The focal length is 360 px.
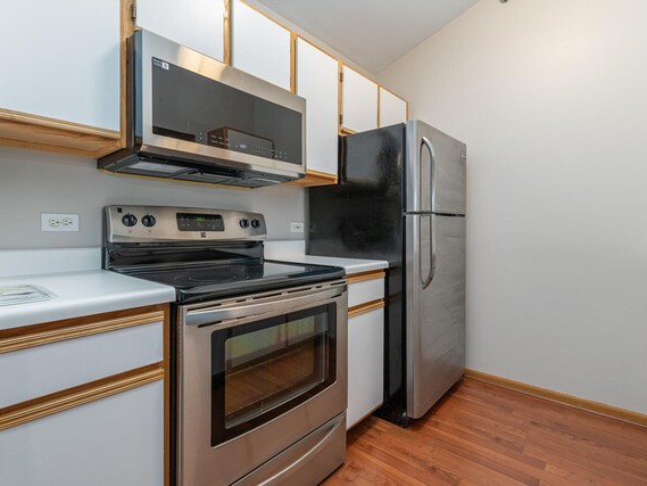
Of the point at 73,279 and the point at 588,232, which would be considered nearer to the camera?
the point at 73,279

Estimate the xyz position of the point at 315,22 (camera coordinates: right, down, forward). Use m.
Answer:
(-0.06, -1.51, 2.44)

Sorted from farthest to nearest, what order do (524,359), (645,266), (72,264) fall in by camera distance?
(524,359)
(645,266)
(72,264)

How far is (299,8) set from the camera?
2.30 metres

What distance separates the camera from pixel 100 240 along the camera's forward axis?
148 cm

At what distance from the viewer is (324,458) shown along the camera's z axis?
1528 millimetres

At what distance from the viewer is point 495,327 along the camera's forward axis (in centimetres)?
249

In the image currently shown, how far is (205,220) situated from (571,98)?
2284 millimetres

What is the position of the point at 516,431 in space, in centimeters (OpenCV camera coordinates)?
(104, 102, 191)

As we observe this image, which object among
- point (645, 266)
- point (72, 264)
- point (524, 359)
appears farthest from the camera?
point (524, 359)

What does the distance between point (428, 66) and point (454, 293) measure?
1.78 meters

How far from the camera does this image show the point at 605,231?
2.08 m

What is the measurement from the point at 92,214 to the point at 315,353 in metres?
1.09

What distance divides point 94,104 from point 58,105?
0.10 m

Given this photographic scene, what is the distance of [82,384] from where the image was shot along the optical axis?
2.94ft

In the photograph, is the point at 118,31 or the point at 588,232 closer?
the point at 118,31

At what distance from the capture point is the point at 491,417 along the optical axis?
2.06m

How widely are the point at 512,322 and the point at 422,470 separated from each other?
1.27 m

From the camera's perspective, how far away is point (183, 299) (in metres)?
1.05

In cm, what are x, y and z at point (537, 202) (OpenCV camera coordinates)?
(139, -27, 231)

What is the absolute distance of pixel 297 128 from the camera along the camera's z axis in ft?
5.69

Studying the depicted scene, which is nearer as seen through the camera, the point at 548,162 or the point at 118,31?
the point at 118,31

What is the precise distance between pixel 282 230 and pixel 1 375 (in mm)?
1594
